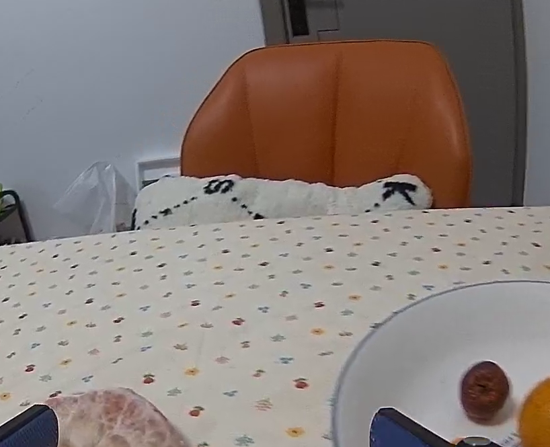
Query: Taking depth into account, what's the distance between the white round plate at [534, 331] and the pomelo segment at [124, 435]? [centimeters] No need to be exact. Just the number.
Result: 22
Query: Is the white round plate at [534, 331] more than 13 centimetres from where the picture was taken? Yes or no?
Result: yes
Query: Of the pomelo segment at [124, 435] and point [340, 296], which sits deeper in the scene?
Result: point [340, 296]
